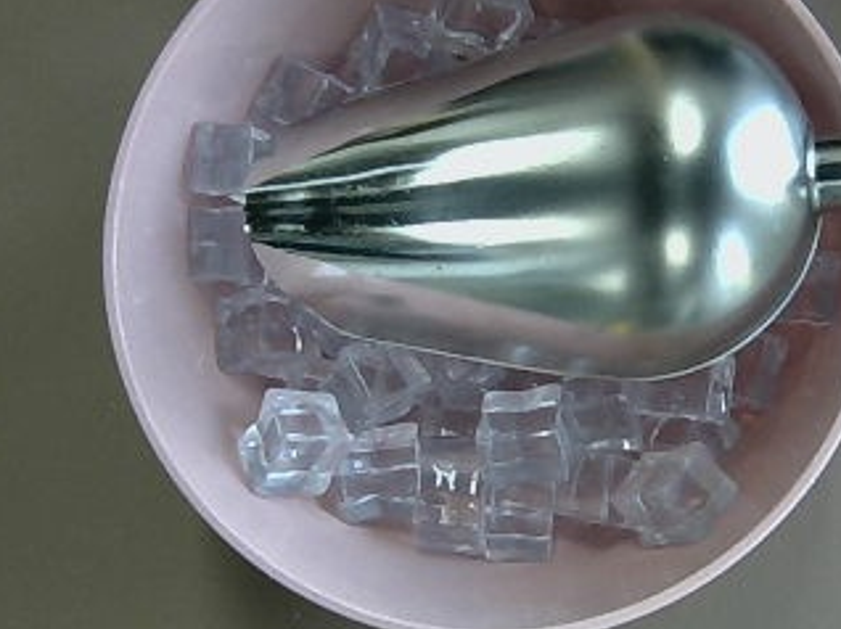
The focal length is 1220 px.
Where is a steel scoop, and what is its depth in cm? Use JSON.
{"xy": [596, 202], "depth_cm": 29.8}
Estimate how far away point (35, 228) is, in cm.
41.6
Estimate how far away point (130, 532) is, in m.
0.409
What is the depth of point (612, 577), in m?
0.335
